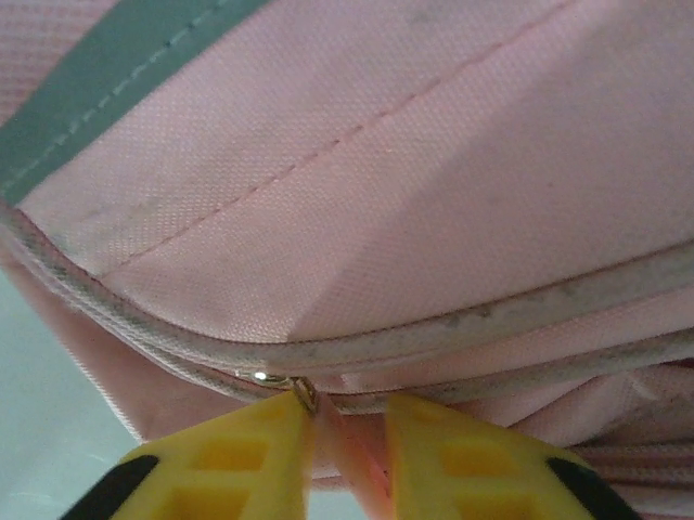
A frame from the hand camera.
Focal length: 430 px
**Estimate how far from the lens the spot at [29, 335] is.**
7.4 in

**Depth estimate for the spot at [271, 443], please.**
2.7 in

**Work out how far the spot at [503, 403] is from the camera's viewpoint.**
3.0 in

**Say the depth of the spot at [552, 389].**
2.9 in

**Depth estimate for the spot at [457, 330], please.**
2.5 in

